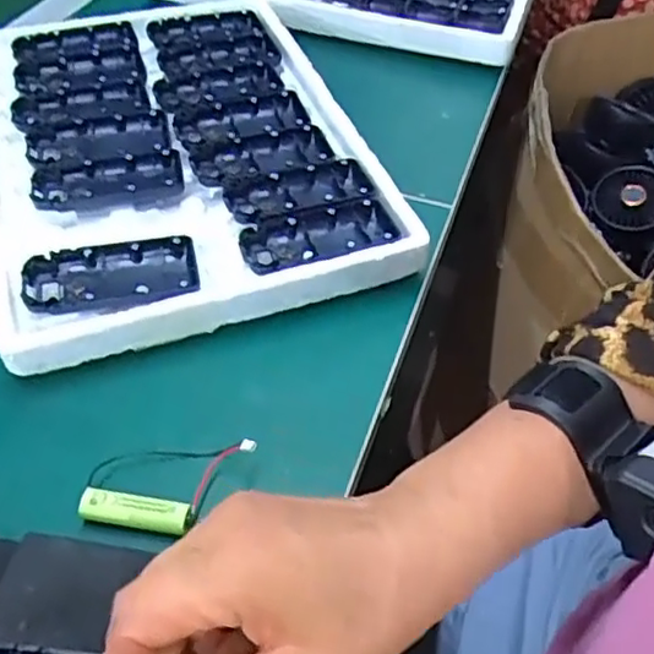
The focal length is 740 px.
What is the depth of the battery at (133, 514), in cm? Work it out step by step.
Endpoints: (78, 502), (185, 520)
Actual size ≈ 5.0 cm
Size in pixels = √((185 - 78)² + (520 - 502)²) = 109 px
Depth = focal length · actual size / size in pixels = 740 · 5.0 / 109 = 33.9 cm
